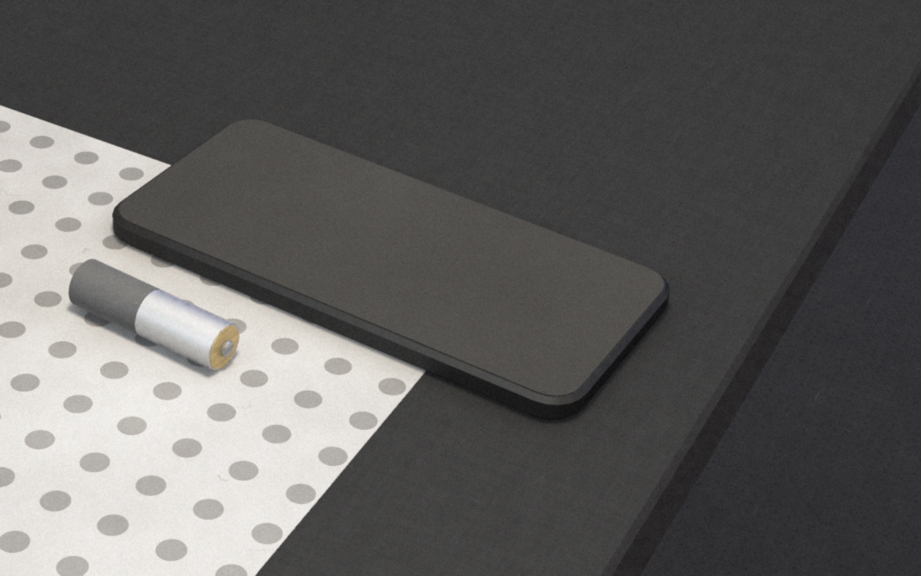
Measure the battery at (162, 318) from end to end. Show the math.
True size ≈ 5.3 cm
Edge pixels: (72, 275), (234, 352)
Apparent size = √((234 − 72)² + (352 − 275)²) = 179 px
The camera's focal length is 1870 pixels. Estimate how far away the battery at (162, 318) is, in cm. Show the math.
Depth = focal length × true size ÷ apparent size = 1870 × 5.3 ÷ 179 = 55.4 cm
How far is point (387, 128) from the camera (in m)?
0.63
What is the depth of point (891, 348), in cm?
207.4
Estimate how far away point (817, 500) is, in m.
1.86
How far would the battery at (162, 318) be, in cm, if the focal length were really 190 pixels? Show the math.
Depth = focal length × true size ÷ apparent size = 190 × 5.3 ÷ 179 = 5.6 cm
